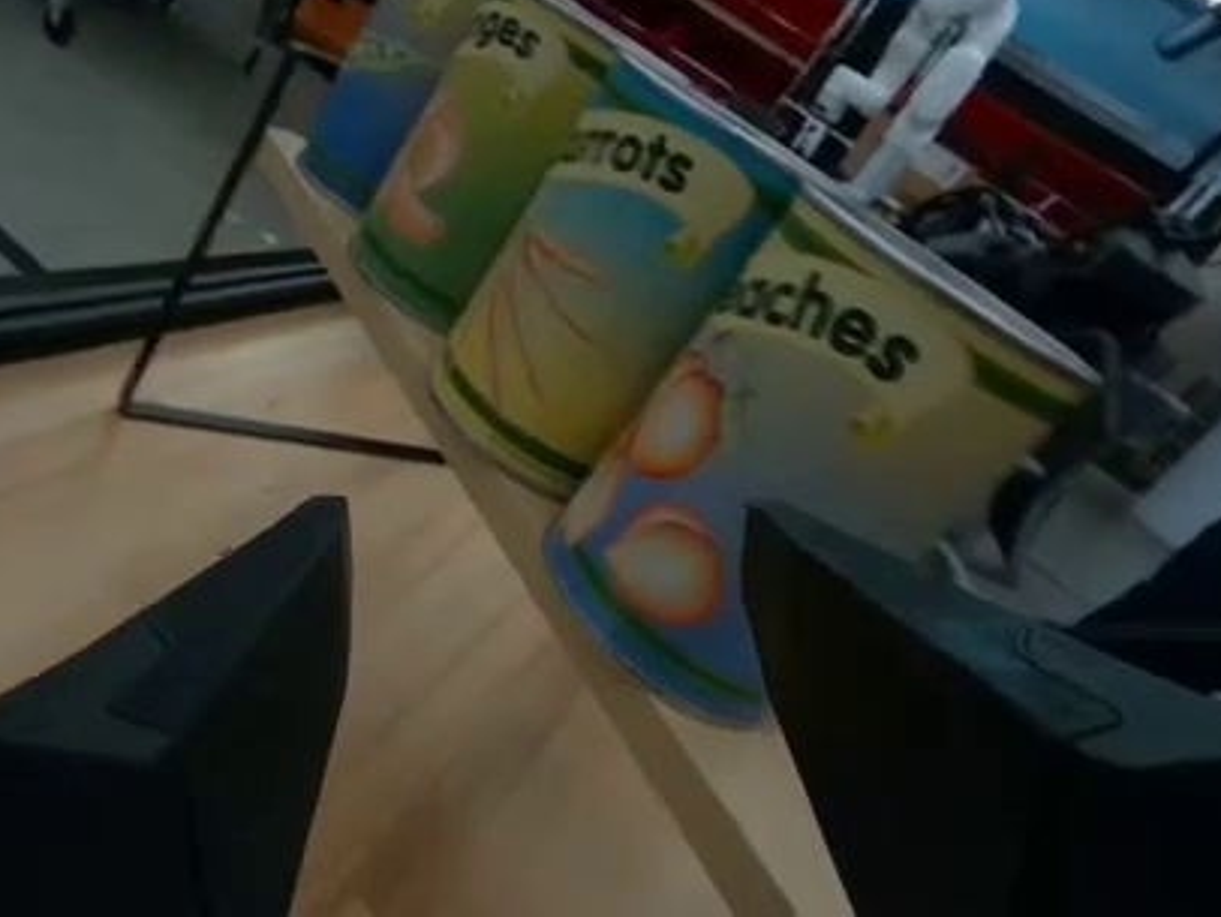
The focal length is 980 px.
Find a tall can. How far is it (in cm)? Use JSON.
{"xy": [527, 64], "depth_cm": 27.3}
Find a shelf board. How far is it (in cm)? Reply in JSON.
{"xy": [723, 777], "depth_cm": 19.3}
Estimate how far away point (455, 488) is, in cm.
53.9
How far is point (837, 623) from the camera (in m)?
0.085
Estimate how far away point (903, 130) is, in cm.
223.9
